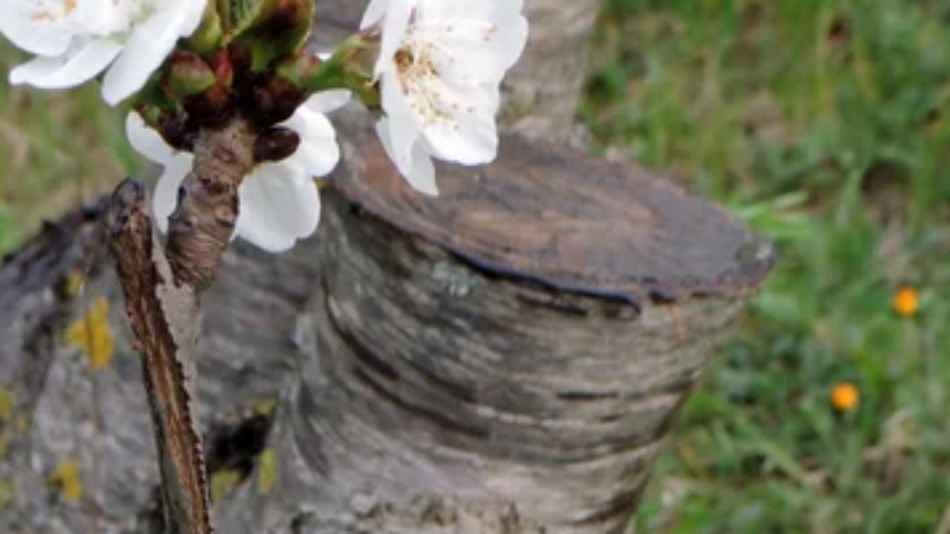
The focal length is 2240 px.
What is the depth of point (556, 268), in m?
0.42
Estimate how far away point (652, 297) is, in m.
0.42
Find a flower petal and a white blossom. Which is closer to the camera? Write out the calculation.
Flower petal: at (68, 68), depth ≈ 26.7 cm
White blossom: at (441, 57), depth ≈ 29.4 cm
Compare the depths: 26.7 < 29.4
Closer: flower petal
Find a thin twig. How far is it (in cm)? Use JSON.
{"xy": [180, 500], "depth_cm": 27.0}
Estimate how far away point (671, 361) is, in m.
0.43
